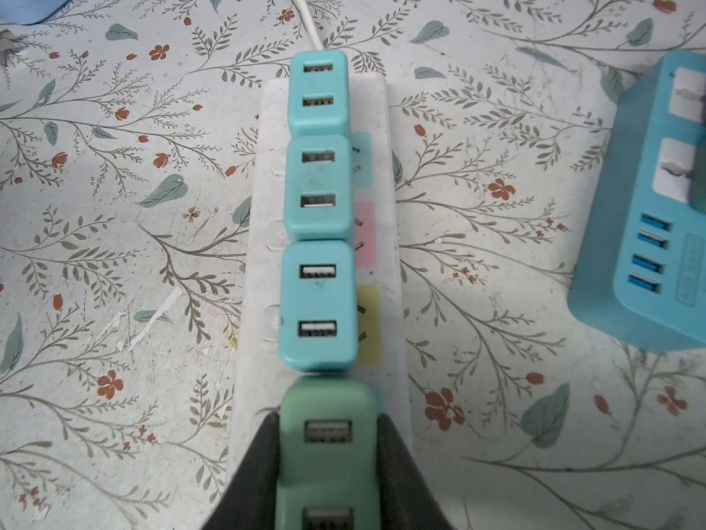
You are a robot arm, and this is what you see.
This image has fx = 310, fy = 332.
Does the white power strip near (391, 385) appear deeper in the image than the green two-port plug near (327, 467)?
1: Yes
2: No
1
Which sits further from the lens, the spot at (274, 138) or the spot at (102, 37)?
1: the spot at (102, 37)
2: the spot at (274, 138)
1
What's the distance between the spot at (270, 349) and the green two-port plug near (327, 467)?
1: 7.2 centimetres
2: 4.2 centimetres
1
